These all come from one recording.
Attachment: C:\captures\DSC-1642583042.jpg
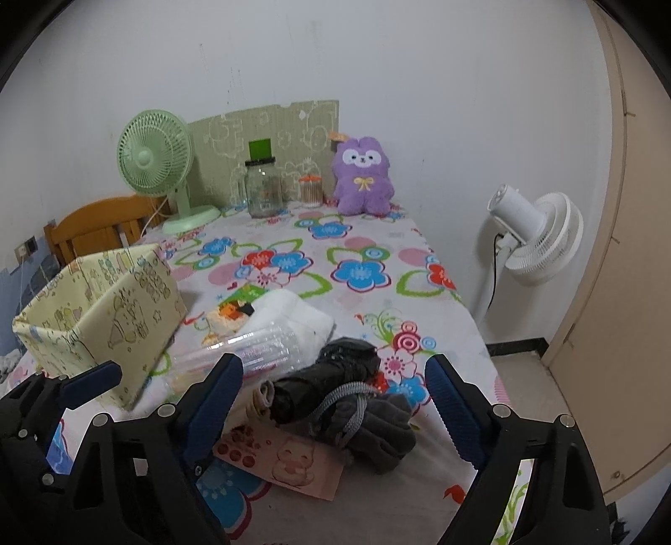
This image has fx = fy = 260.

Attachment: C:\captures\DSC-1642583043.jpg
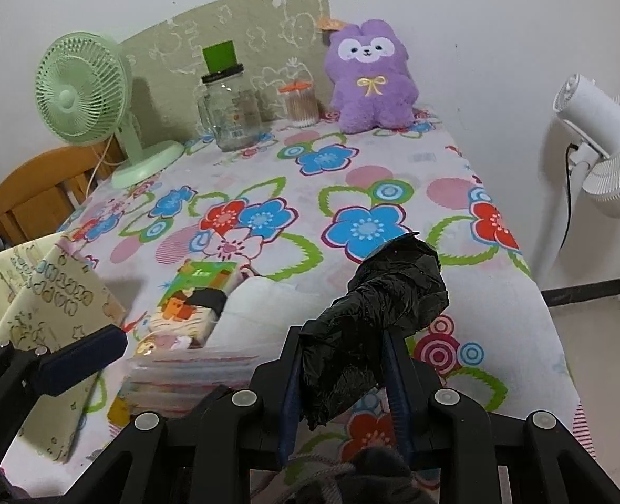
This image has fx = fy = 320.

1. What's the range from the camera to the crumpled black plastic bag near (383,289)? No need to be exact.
12 cm
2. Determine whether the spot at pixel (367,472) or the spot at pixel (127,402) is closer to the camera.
the spot at pixel (367,472)
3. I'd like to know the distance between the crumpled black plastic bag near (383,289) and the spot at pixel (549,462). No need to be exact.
9 cm
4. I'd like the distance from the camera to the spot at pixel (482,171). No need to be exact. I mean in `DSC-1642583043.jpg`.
63 cm
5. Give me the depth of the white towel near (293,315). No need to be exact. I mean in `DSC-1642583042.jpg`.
24 cm
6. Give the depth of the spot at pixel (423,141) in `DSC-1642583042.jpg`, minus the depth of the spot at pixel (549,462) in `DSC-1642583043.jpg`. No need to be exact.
54 cm
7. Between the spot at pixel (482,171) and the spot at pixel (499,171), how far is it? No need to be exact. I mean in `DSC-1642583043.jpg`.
4 cm
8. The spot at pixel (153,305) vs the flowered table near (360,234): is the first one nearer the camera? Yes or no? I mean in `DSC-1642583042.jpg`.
yes
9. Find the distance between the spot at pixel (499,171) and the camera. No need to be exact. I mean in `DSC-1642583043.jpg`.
62 cm
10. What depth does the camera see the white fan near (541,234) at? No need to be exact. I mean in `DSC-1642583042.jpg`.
48 cm
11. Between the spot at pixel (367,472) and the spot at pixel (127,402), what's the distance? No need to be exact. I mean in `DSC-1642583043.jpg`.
14 cm
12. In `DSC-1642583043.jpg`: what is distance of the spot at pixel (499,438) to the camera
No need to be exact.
6 cm
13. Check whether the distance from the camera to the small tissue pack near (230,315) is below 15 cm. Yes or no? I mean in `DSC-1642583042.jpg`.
no
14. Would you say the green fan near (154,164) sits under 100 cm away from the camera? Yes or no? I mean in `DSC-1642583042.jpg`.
yes
